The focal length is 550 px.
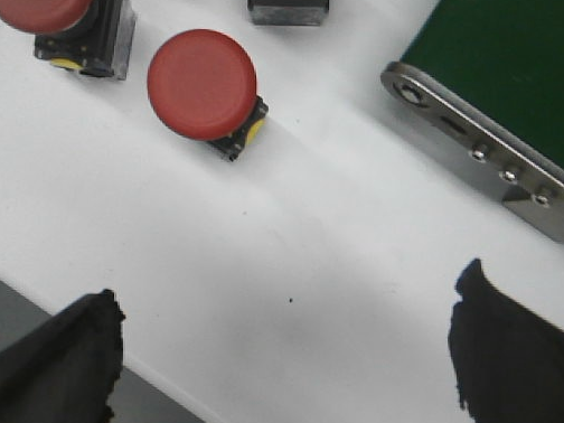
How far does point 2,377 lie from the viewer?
0.262 feet

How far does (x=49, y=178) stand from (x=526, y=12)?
0.216 metres

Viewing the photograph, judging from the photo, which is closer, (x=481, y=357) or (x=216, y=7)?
(x=481, y=357)

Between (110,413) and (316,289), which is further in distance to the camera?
(316,289)

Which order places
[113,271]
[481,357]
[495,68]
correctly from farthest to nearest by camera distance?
[113,271]
[495,68]
[481,357]

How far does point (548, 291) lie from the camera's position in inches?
10.46

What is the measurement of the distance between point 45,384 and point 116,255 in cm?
18.0

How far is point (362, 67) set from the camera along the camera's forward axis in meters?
0.266

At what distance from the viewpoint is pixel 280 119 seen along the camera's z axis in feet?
0.869

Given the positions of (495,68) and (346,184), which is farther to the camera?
(346,184)

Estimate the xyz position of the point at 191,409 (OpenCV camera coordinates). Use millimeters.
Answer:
(-43, 93, 263)

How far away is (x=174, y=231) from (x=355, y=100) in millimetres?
108

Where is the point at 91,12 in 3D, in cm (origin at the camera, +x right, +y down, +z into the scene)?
(-7.3, -7.7, 21.2)

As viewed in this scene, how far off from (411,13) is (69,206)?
0.619ft

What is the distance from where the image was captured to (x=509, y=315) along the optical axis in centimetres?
10.1

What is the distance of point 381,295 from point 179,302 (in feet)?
0.315

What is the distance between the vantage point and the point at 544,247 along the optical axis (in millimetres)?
266

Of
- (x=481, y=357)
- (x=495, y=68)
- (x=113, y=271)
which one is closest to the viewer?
(x=481, y=357)

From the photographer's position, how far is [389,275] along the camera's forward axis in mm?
264

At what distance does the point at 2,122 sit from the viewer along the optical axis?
0.860 ft

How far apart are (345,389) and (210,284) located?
0.081m

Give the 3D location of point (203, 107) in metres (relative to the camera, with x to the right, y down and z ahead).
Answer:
(-0.027, -0.036, 0.190)

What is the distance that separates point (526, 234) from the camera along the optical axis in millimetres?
266
